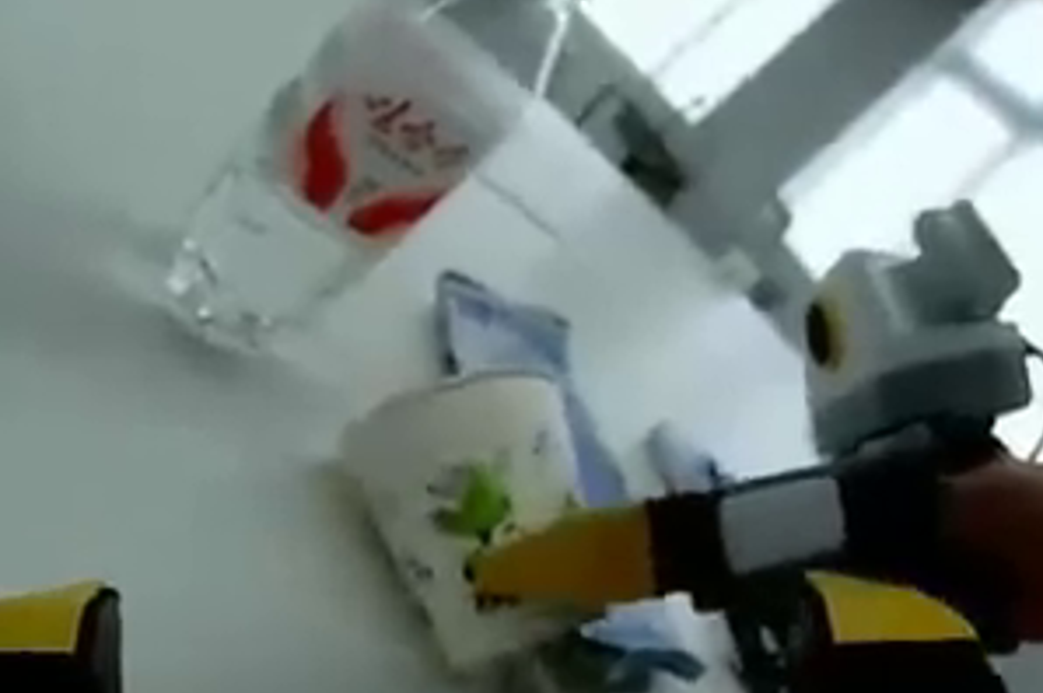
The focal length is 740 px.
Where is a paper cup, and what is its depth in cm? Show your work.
Pixel: (463, 463)
Opposite edges: (391, 552), (575, 475)
Span in pixels = sqrt((575 - 391)^2 + (552 - 475)^2) = 199 px
True span ≈ 6.0 cm
Depth = focal length * true span / span in pixels = 740 * 6.0 / 199 = 22.3 cm
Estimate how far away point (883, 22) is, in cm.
274.2
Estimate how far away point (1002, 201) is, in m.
2.135
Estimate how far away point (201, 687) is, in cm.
14.7
